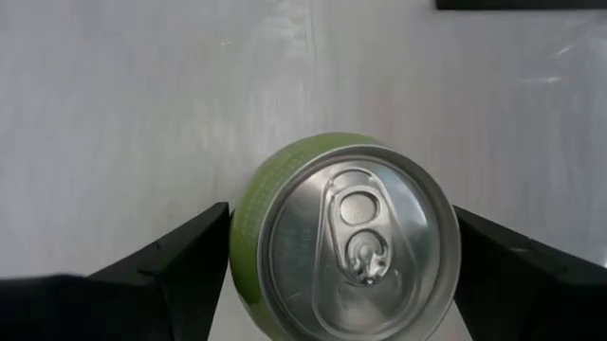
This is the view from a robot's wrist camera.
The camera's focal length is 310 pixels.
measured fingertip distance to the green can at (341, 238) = 2.6 cm
